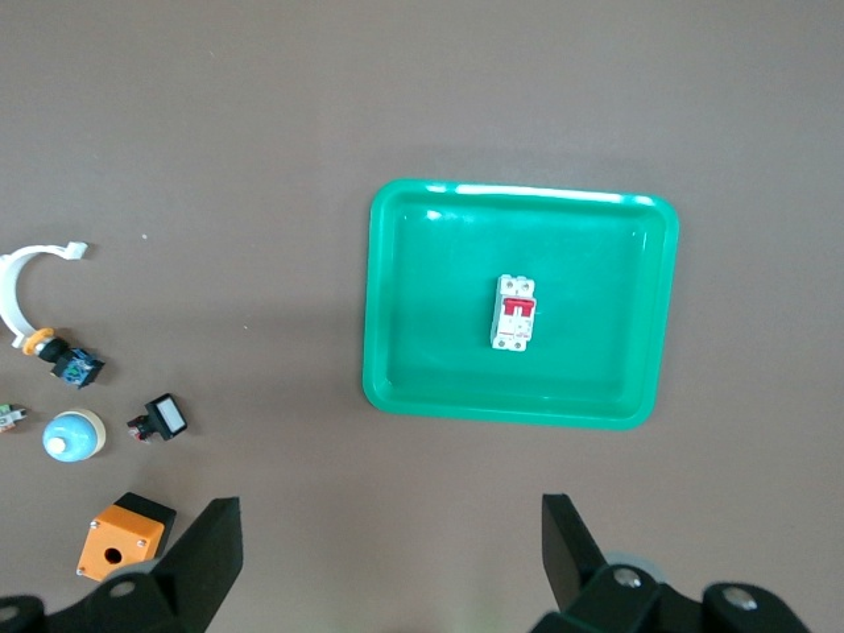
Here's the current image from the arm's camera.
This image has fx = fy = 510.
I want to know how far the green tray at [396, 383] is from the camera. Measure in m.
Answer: 0.61
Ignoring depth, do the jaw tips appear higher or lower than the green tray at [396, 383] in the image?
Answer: lower
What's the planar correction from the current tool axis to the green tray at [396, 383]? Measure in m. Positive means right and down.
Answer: (-0.02, 0.07)
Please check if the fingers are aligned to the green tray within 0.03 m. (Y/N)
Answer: N
